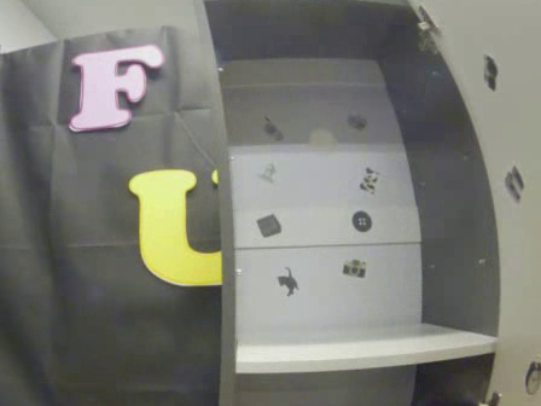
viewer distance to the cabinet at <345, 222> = 75.6 centimetres.
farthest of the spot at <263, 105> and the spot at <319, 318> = The spot at <263, 105>.
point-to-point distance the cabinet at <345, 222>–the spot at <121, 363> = 64.3 centimetres.
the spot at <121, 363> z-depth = 81.4 centimetres.
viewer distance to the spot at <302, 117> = 81.7 centimetres.
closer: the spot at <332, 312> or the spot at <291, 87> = The spot at <332, 312>.
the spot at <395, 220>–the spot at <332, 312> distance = 23.9 centimetres.
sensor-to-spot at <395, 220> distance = 76.2 centimetres.
